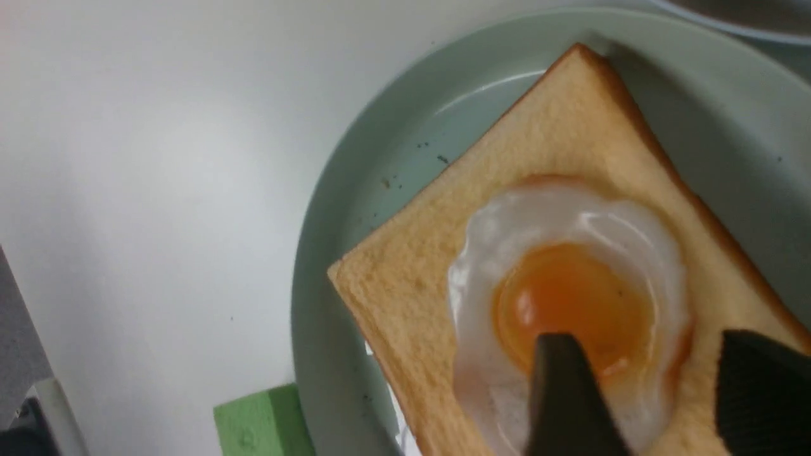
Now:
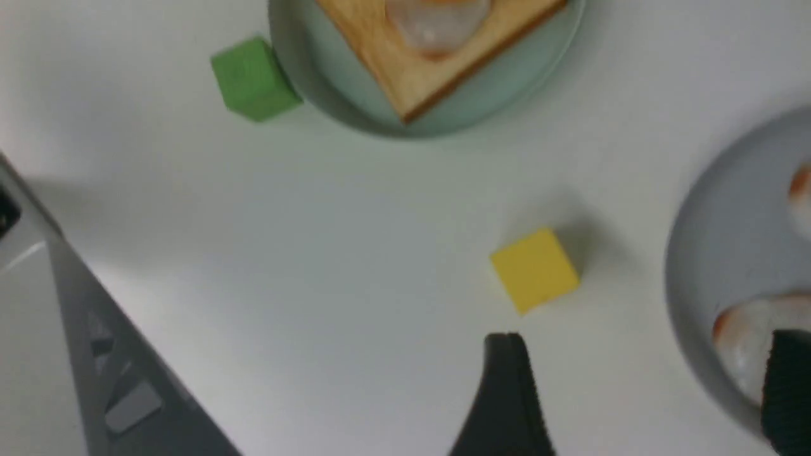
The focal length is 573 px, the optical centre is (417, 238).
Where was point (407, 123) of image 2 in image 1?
out of view
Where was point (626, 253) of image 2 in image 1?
out of view
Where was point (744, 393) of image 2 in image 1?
out of view
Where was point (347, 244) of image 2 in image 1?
out of view
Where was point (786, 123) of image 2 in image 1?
out of view
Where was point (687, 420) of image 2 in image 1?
out of view
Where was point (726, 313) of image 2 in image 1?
out of view
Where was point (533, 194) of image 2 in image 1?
out of view
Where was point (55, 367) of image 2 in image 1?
out of view
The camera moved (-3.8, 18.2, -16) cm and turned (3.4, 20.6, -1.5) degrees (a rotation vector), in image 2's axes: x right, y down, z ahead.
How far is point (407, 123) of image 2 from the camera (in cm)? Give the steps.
Match in image 1: out of view, so can't triangulate
Estimated depth ≈ 33.7 cm
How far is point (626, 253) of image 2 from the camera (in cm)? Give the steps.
Match in image 1: out of view, so can't triangulate
Estimated depth ≈ 31.0 cm
